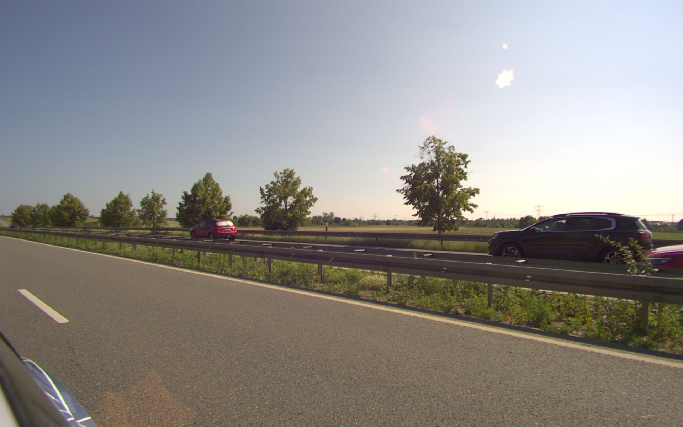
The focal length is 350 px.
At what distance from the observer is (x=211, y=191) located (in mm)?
41228

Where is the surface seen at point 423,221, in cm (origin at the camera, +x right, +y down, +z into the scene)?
(559, 54, 2261)

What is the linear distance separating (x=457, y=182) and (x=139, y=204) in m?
46.6

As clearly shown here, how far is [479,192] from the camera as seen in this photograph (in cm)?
2207

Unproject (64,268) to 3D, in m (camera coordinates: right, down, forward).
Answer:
(-8.38, 1.68, 10.94)

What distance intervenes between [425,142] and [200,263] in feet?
53.9

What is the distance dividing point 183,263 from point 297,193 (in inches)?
818

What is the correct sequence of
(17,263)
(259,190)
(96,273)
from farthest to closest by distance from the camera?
(259,190), (17,263), (96,273)

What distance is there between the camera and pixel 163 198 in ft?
173

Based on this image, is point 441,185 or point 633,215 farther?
point 441,185

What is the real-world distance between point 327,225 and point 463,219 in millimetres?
8550

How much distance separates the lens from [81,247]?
1989cm

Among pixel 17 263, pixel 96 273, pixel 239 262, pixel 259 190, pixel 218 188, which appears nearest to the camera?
pixel 96 273

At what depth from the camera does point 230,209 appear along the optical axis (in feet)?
141

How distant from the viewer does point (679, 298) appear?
4.21 m

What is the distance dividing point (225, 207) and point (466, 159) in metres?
29.9

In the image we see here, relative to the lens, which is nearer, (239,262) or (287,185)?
(239,262)

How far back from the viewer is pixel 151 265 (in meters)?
11.5

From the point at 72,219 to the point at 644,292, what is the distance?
322 ft

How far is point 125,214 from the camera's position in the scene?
63.4 metres

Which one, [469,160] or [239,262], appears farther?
[469,160]

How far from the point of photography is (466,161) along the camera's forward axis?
2198cm

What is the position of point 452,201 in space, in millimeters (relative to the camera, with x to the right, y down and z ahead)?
(6951, -606, 21252)
